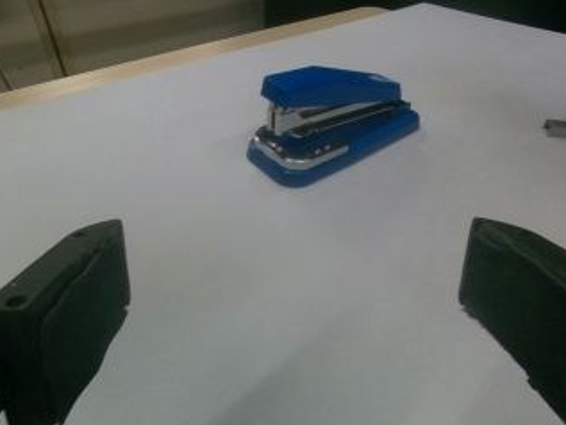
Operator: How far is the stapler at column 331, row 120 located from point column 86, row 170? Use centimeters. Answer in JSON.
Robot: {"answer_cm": 16.9}
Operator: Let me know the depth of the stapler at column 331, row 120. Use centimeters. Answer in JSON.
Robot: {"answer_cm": 26.2}
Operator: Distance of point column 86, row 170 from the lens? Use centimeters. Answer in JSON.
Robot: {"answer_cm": 25.4}
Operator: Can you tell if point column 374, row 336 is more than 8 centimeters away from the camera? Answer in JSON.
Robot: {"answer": true}
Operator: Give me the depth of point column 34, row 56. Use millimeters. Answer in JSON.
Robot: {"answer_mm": 1198}
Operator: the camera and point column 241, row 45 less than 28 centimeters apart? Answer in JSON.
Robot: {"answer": false}
